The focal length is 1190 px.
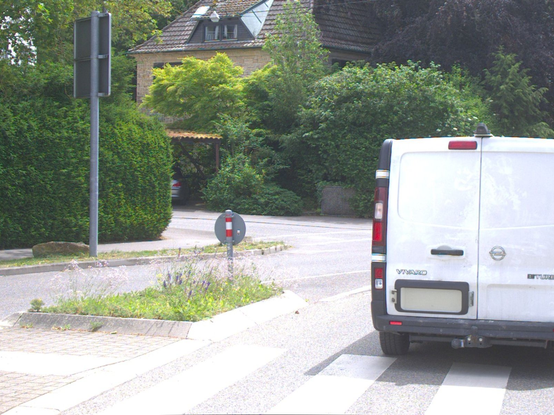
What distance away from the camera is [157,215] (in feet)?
92.7

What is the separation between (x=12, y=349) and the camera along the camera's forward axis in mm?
10386

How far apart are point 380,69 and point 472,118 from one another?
440 centimetres

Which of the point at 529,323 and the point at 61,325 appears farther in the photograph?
the point at 61,325

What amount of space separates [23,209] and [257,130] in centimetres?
2006

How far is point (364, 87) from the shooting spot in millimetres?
42413

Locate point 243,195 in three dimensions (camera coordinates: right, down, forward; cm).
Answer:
(-119, -41, 4251)

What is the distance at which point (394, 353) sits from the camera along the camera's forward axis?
10.2 metres

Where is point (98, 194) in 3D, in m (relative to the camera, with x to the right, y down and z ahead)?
(-4.01, -0.28, 26.61)

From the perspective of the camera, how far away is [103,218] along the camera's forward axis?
87.5 feet

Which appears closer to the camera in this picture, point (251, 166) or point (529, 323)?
point (529, 323)

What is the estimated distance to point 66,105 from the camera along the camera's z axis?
26023mm

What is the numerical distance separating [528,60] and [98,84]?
27718mm

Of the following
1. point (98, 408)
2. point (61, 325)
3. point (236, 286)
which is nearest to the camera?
point (98, 408)

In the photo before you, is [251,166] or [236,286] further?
[251,166]

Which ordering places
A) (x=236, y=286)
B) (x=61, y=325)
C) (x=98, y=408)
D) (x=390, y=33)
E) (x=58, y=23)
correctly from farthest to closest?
(x=390, y=33) > (x=58, y=23) > (x=236, y=286) > (x=61, y=325) > (x=98, y=408)

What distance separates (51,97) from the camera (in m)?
26.1

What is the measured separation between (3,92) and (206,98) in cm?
2111

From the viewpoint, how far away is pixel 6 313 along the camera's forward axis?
44.1ft

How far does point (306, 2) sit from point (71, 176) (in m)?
22.8

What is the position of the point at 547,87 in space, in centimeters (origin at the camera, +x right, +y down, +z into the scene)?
(1084, -478, 4770)

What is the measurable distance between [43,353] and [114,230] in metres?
17.0

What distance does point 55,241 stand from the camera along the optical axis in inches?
1014
